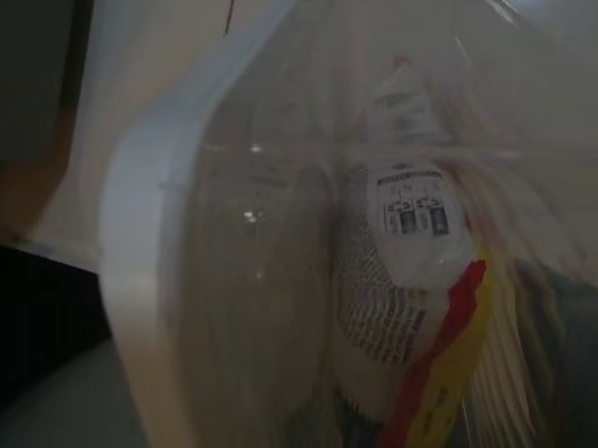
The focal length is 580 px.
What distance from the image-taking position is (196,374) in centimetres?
7.8

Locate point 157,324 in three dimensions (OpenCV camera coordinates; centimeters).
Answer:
(-1.9, 1.4, 8.2)

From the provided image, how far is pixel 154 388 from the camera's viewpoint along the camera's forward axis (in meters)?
0.072

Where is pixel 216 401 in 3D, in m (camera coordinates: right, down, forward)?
(-0.010, 0.023, 0.077)

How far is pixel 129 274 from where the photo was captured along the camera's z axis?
8.9cm

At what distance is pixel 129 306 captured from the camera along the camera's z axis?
8.3 cm

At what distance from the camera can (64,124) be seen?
29.39 inches

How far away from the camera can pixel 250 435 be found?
75 millimetres

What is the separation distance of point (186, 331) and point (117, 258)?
16 millimetres

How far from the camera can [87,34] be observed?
0.715 meters

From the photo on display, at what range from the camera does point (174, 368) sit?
0.075 metres

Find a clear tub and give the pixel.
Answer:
(260, 318)
